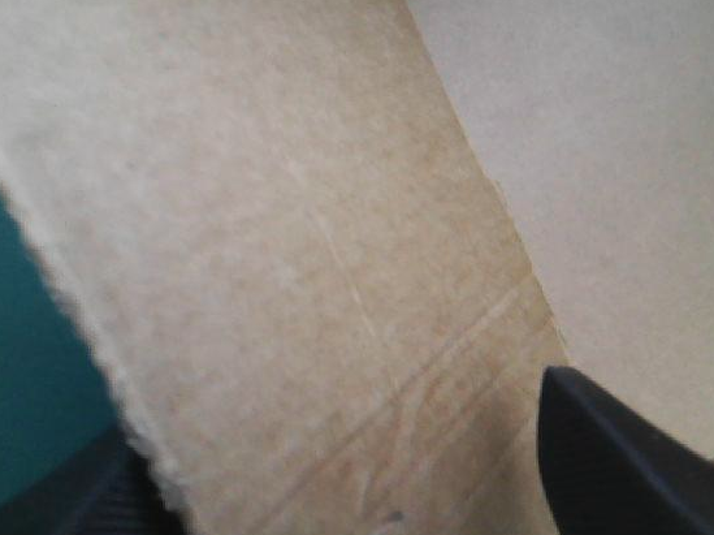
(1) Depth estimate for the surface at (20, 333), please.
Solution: 0.202 meters
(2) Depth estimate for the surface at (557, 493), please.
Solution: 0.111 meters
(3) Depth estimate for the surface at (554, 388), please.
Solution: 0.109 meters
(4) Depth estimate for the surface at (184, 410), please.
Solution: 0.084 meters
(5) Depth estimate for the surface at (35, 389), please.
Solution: 0.202 meters
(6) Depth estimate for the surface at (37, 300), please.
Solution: 0.202 meters
